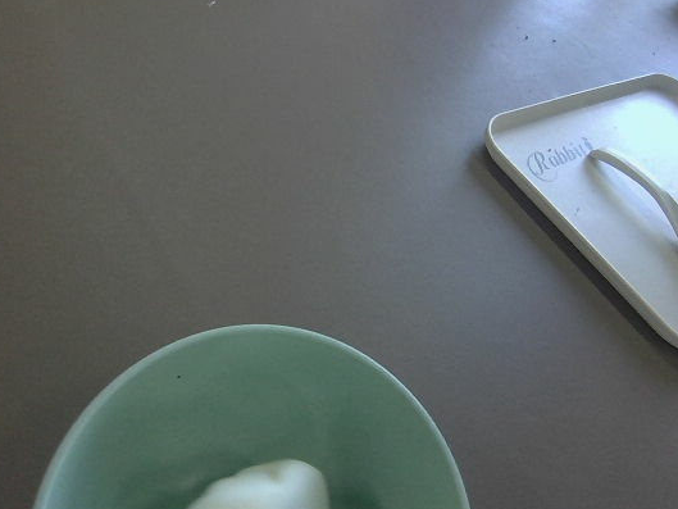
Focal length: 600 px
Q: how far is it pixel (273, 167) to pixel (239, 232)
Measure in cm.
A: 5.7 cm.
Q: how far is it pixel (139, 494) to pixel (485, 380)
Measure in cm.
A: 17.4 cm.
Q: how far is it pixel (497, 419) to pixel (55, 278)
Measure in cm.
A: 21.9 cm.
